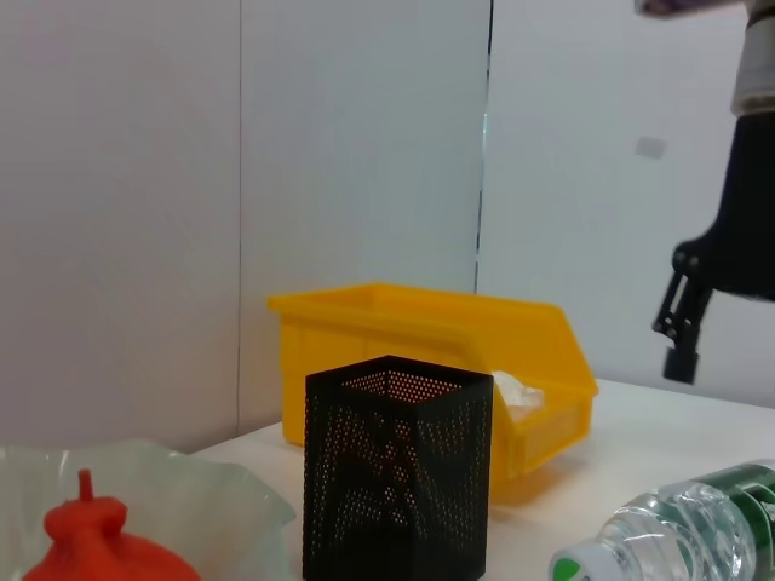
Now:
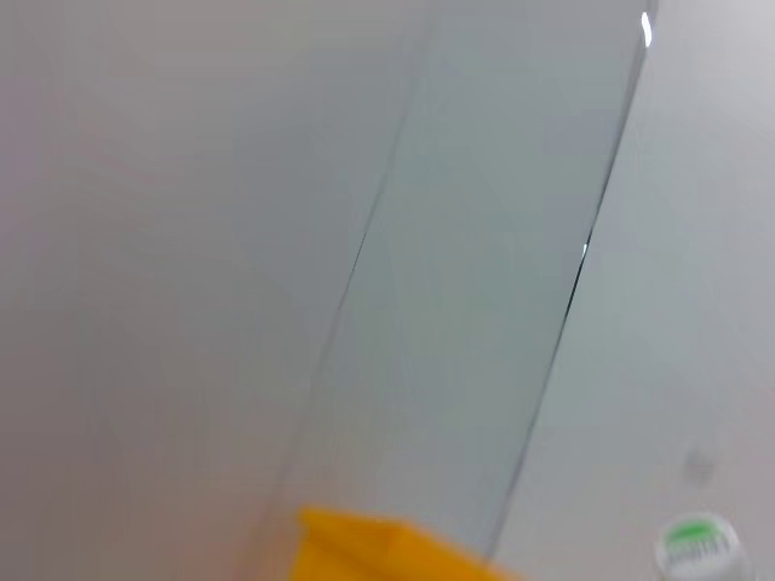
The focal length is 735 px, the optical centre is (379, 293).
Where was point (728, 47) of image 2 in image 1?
out of view
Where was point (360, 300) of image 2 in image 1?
[261, 90]
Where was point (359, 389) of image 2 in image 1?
[287, 186]
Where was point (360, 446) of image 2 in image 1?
[304, 243]
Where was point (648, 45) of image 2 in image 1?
out of view
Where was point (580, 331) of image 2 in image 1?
[507, 76]
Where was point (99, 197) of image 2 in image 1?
out of view
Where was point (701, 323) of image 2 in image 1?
[627, 34]
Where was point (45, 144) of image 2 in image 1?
out of view
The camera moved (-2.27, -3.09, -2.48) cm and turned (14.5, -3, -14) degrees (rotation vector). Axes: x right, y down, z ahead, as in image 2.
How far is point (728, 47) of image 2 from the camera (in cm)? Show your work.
Same point in image 1: out of view, so can't triangulate
Depth by eye ~ 89.0 cm
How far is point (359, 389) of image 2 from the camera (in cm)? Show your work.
Same point in image 1: (287, 186)
Lens distortion: small
Corrected for the turn = (287, 186) rotated by (-14.5, 3, 14) degrees = (332, 357)
Parallax in y = 357 - 389 = -32 px
Pixels from centre = 357 - 293 = 64 px
Depth = (focal length * move down - pixels from centre * move ahead) / parallax = (735 * (-3.09) - 64 * (-2.48)) / (-32) = (-2271.15 - (-158.72)) / (-32) = -2112.43 / (-32) = 66.0 cm
